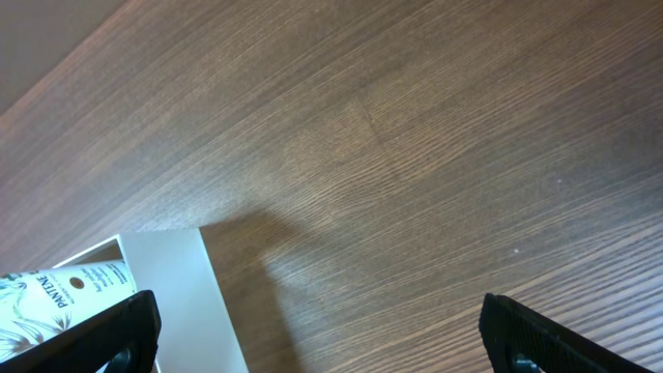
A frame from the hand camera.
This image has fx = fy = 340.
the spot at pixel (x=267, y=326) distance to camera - 34 cm.
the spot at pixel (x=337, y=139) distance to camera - 34 cm.
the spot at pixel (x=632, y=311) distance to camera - 26 cm.
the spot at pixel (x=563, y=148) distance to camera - 28 cm.
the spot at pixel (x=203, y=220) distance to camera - 38 cm.
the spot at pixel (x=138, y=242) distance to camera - 29 cm.
